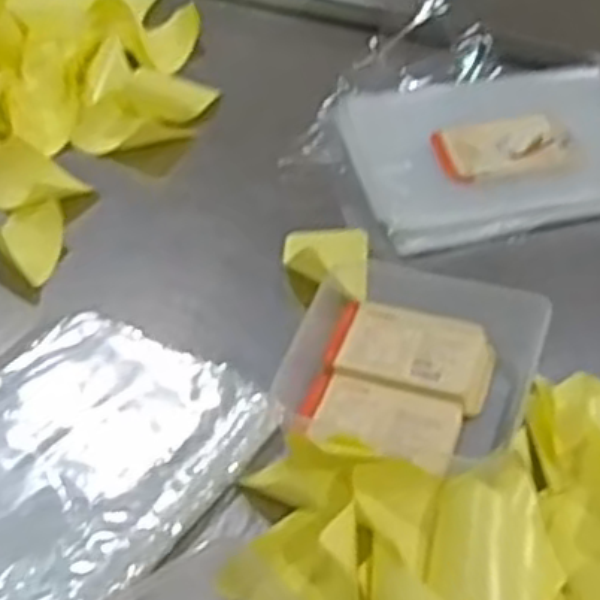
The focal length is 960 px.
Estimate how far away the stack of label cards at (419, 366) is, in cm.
85.8
